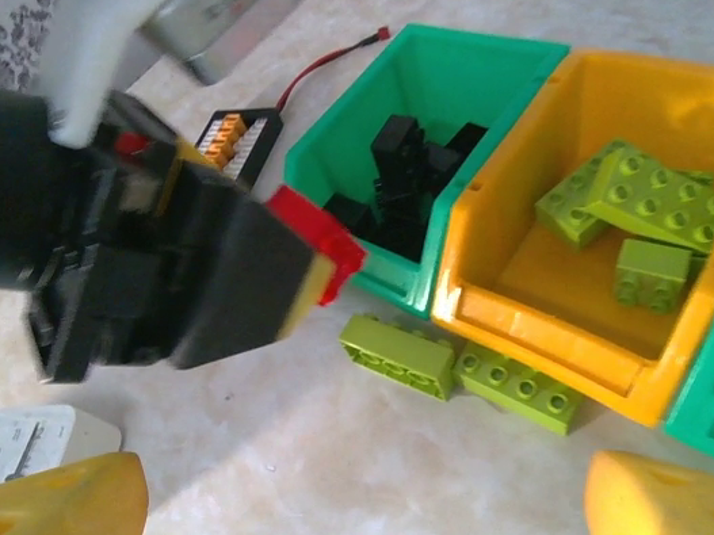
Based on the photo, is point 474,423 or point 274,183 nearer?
point 474,423

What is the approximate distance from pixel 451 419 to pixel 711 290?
0.463 feet

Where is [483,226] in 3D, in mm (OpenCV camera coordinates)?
(66, -21, 279)

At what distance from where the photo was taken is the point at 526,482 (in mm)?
259

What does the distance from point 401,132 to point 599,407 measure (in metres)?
0.19

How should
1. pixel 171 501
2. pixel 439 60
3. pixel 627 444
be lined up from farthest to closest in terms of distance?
1. pixel 439 60
2. pixel 171 501
3. pixel 627 444

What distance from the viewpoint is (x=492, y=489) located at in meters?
0.26

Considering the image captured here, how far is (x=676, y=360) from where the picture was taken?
0.21 metres

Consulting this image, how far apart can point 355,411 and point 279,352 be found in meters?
0.07

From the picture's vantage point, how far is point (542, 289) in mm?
312

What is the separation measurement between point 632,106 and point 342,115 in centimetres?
17.4

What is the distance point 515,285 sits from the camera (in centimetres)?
31.9

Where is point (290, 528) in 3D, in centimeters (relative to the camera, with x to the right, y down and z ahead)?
(-3.5, 13.9, 27.9)

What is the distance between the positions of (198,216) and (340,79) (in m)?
0.39

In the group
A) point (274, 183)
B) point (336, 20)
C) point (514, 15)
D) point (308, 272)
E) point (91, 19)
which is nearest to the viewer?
point (91, 19)

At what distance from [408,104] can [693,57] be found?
8.39 inches

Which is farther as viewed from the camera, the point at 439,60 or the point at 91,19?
the point at 439,60

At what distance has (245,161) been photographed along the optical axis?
0.44 metres

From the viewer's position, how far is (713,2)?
0.42 metres

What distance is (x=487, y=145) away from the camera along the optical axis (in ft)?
0.94

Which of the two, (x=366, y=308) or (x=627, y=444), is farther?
(x=366, y=308)

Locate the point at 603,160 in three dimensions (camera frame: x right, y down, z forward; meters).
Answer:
(0.130, -0.056, 0.279)

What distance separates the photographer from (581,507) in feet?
0.81
